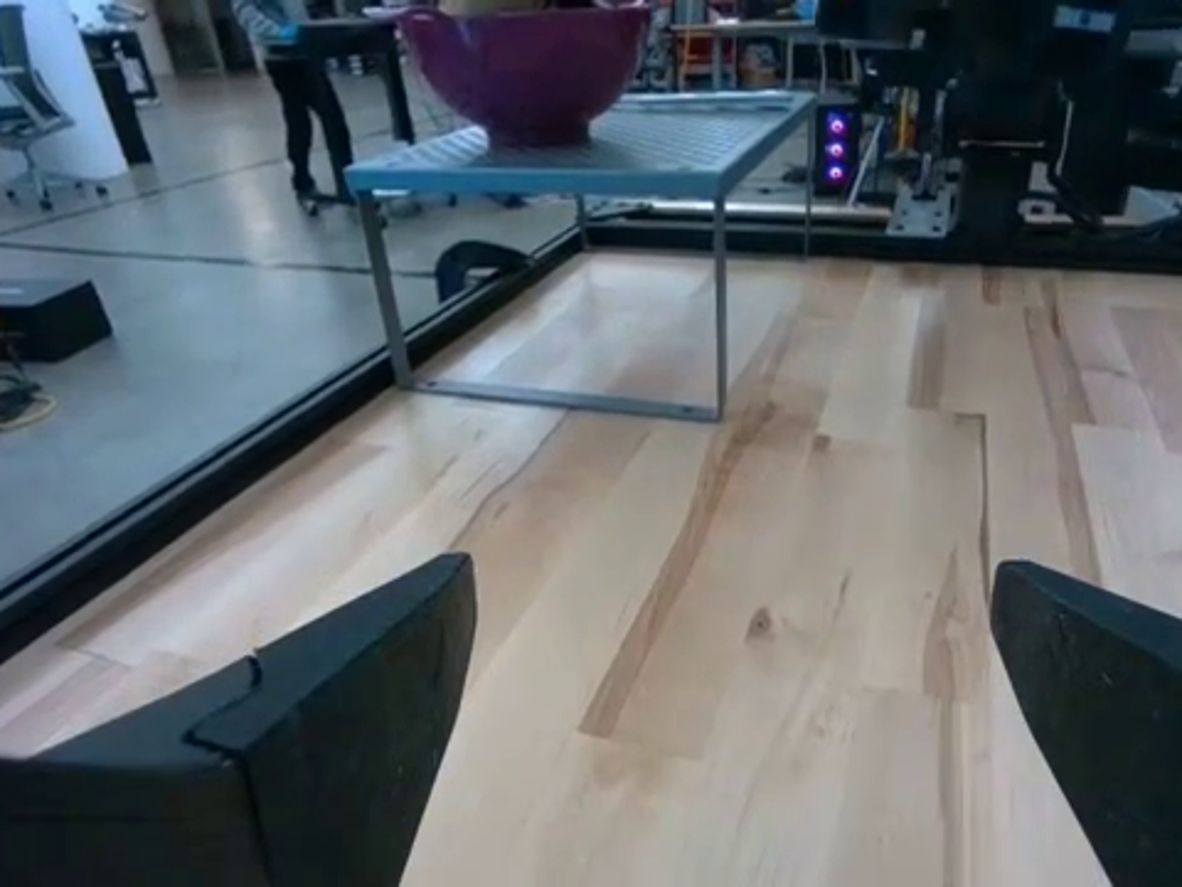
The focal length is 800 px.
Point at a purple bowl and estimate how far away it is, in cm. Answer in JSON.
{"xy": [528, 72], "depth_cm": 52.2}
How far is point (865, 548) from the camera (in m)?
0.434
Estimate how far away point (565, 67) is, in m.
0.525
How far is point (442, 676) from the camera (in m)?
0.095
